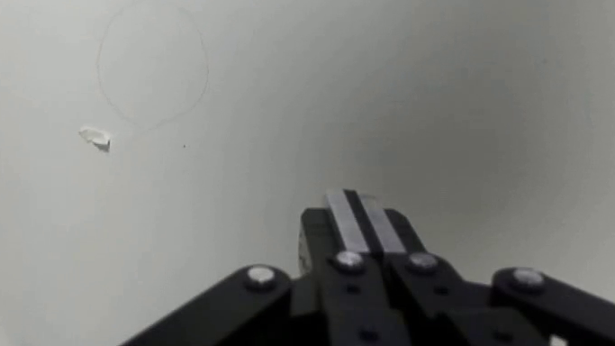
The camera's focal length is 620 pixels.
### how far apart pixel 359,247 and pixel 125,315
Measure in cm. Roughly is fine. Leave out the unit.
44

### Depth to pixel 438,281, please. Measure in cm. Roughly is fine. Leave out the unit.
13

### Say the depth of pixel 359,247. Measure in cm. Roughly is fine. Leave out the unit.
14

### Could you estimate how far pixel 567,41 is from the camera in cm? Roughly is fine. Leave out the unit.
42

### how far away is pixel 593,215 from the camera in this shot
Measure in cm. Roughly is fine. Leave out the unit.
48

### Depth of pixel 125,315 from the viewer in cm? Roughly is fine. Leave out the unit.
53

### Can you tell how far pixel 333,171 is from the camera in cm? Roughly is fine. Leave out the unit.
47

